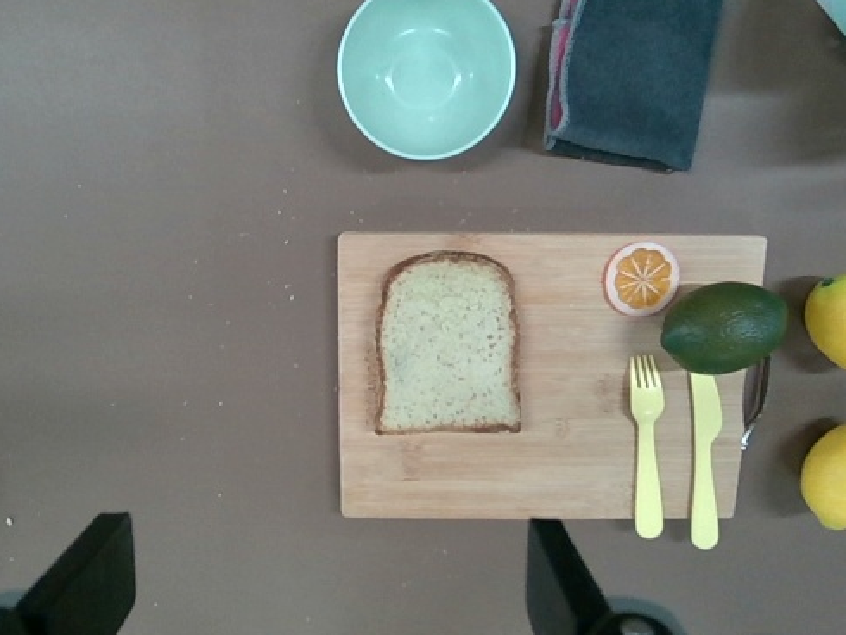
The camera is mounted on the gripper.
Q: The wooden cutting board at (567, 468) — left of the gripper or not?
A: No
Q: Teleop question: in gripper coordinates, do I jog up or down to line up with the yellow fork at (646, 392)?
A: Down
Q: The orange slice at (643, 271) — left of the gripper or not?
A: No
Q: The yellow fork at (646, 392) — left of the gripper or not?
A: No
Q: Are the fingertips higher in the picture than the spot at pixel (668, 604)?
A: Yes
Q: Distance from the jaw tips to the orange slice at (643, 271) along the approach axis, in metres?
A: 0.351 metres
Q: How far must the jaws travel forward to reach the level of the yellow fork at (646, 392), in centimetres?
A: 35.2 centimetres
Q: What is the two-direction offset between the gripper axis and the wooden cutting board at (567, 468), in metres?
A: Right 0.167 metres, down 0.130 metres
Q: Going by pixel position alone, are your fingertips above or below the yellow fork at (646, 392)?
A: Below
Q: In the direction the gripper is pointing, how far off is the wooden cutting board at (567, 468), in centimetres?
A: 37.0 centimetres
